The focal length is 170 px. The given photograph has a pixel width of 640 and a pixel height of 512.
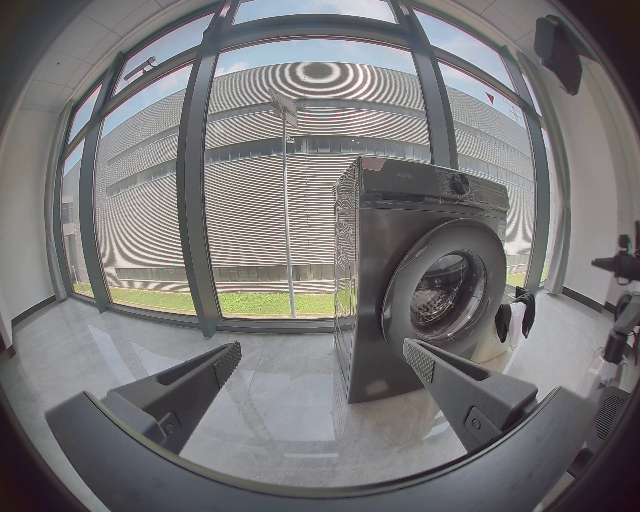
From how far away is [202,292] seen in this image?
93.5 centimetres

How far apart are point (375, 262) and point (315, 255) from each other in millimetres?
635

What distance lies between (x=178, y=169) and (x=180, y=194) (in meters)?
0.148

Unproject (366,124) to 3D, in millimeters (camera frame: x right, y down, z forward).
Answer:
(283, -791, 876)

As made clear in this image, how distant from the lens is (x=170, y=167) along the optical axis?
868mm

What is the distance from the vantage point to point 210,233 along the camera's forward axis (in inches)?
39.38

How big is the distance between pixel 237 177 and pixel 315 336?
1.093 metres

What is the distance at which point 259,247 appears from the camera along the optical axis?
1031 millimetres

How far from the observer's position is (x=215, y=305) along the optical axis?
1.065 meters

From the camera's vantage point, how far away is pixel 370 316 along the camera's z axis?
46.0 cm

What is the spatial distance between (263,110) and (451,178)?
108.0cm

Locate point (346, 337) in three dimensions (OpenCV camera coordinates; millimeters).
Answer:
(95, 294, 582)

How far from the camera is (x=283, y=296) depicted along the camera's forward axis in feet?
3.603

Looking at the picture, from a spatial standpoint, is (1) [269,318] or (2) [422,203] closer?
(2) [422,203]

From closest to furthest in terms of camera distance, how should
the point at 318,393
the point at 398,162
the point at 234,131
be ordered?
the point at 398,162 < the point at 318,393 < the point at 234,131

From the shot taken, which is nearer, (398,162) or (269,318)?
(398,162)

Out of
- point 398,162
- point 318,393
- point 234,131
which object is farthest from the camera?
point 234,131

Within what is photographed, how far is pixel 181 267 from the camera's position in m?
1.025

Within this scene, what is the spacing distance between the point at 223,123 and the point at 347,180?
0.993 meters

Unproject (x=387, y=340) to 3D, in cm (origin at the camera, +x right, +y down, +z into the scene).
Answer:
(19.4, 24.2, 44.8)

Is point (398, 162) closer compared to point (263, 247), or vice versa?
point (398, 162)

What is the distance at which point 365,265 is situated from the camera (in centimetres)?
42.9

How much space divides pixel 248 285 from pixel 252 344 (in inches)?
14.74
